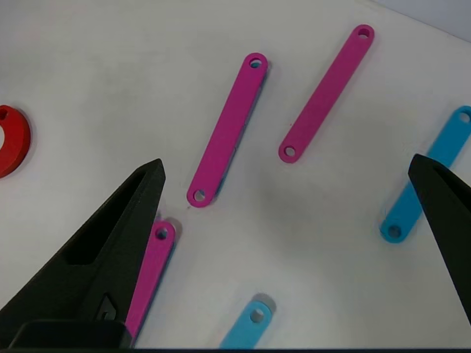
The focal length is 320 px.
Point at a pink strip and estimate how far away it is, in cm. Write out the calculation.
Pixel: (313, 114)
Edge pixels: (284, 161), (369, 26)
Size in the image = sqrt((369 - 284)^2 + (161 - 26)^2) = 160 px
True size: about 12.8 cm
Depth = focal length * true size / size in the image = 320 * 12.8 / 160 = 25.6 cm
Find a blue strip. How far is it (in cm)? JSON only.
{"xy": [405, 214], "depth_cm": 22.5}
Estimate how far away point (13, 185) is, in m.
0.269
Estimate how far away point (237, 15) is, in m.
0.274
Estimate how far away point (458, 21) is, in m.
0.244
